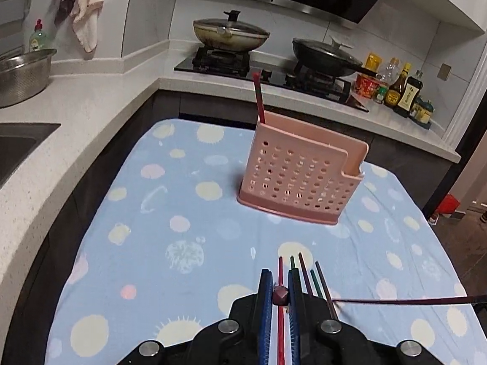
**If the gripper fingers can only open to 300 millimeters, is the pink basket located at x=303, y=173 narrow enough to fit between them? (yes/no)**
Yes.

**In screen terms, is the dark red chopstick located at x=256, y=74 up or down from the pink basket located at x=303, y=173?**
Up.

